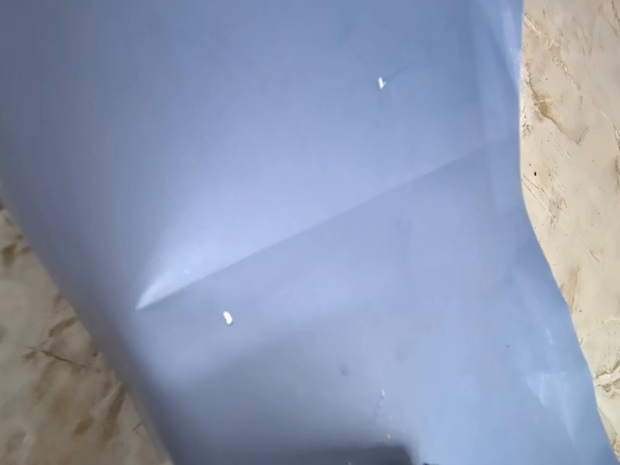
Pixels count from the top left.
A string stretched from the surface at (x=41, y=390) to the surface at (x=26, y=21) would measure 9.9 cm.
Measured from the camera, the paper at (x=262, y=184) is 6.9 cm away.
The distance from the camera to the surface at (x=614, y=216) is 37.8 cm.
Subtracting the depth of the surface at (x=144, y=320) from that of the surface at (x=474, y=145) gives 5.1 cm.
Along the camera's viewing axis, the surface at (x=41, y=390) is 10.8 cm out.
The direct distance between the surface at (x=474, y=145) and the paper at (x=262, y=184) works out to 6.7 cm.
Going straight from the surface at (x=142, y=11) to the surface at (x=221, y=249) covers 3.8 cm.
